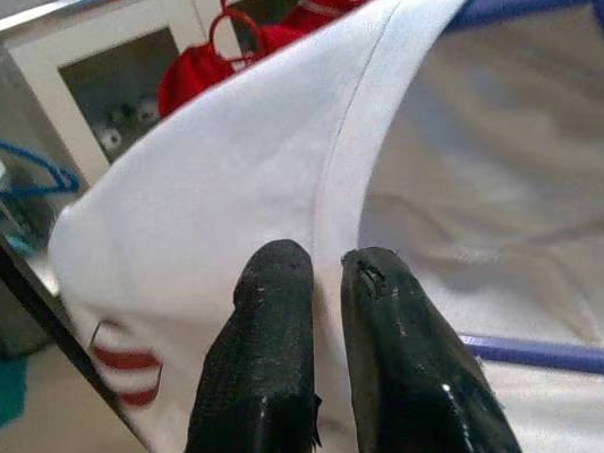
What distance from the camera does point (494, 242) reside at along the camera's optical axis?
0.502 feet

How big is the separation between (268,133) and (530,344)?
0.087m

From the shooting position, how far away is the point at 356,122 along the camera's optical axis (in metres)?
0.108

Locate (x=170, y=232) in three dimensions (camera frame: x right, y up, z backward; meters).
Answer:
(-0.038, -0.002, -0.132)

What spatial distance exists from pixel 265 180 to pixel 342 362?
50mm

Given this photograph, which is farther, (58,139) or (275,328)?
(58,139)

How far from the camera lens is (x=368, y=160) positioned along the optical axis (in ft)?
0.346

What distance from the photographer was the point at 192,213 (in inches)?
5.05

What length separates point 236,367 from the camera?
2.44 inches

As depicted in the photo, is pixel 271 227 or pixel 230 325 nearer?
pixel 230 325

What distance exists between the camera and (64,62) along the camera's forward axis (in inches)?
32.24

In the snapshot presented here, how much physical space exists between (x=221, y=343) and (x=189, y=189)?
6.9cm

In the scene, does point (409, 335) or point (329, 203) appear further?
point (329, 203)

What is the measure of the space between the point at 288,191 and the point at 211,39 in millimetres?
525

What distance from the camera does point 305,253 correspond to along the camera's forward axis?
92 mm

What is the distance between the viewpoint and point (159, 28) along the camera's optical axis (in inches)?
33.20

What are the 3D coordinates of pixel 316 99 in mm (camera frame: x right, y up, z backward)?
(4, 31, -113)
